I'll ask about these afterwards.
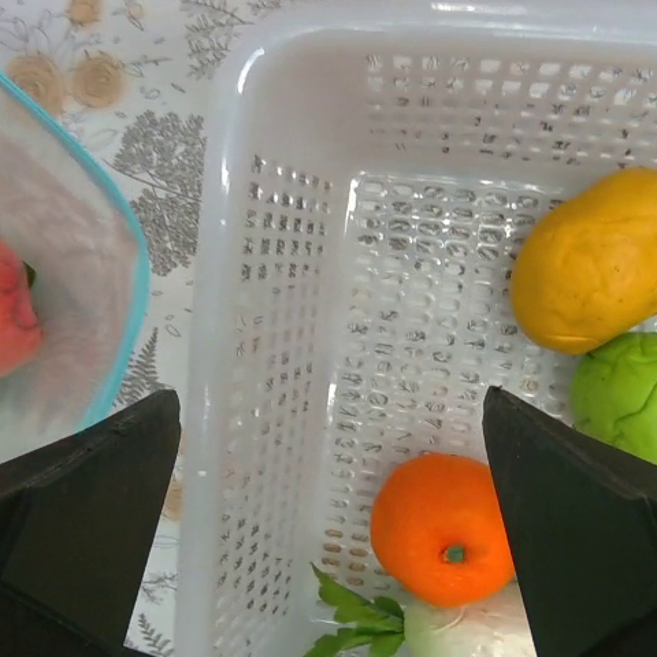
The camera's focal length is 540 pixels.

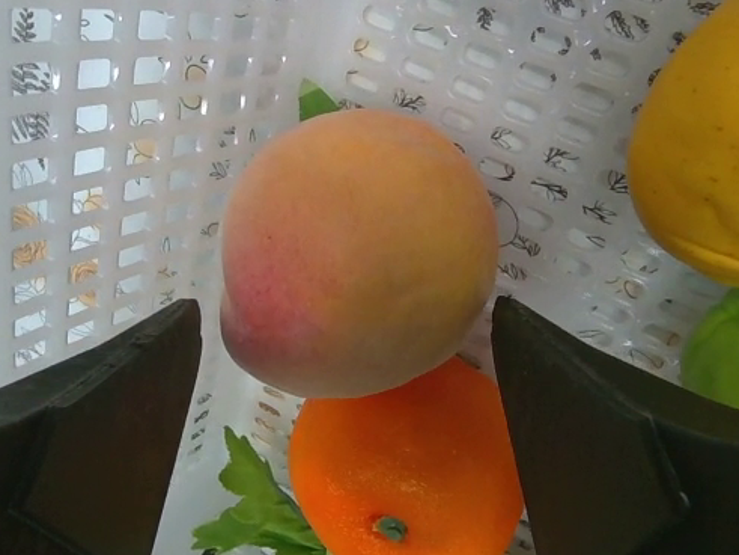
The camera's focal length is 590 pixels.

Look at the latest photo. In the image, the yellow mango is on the right.
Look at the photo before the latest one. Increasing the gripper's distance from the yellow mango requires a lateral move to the left.
